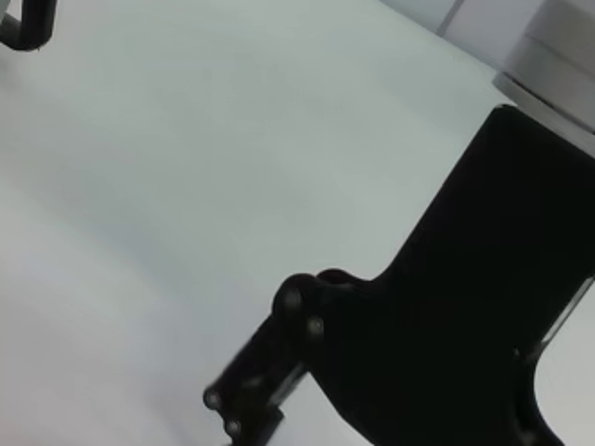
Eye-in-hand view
> how far is point (306,259) from point (191,51) in real life
Report lengths in inches. No need to be exact. Format: JSON
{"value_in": 7}
> Would you say point (88,256) or point (306,259) is farther from the camera? Format: JSON
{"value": "point (306,259)"}
> how far behind point (71,301), depth-wise, is point (191,51) (inches)? No need to be exact. Format: JSON
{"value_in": 9}
> What distance separates point (355,151) from the camera (inches)? No need to be exact. Format: JSON
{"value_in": 24}
> please estimate depth for point (187,4)
Report lengths in inches. No need to be exact. Format: JSON
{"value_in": 26}
